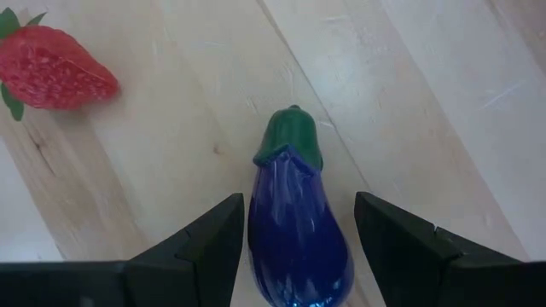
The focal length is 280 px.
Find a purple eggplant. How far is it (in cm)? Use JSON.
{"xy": [293, 230], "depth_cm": 9.5}
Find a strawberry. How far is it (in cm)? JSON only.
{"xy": [55, 69], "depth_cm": 10.2}
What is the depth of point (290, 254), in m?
0.095
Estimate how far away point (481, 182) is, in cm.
11.6
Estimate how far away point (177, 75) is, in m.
0.122
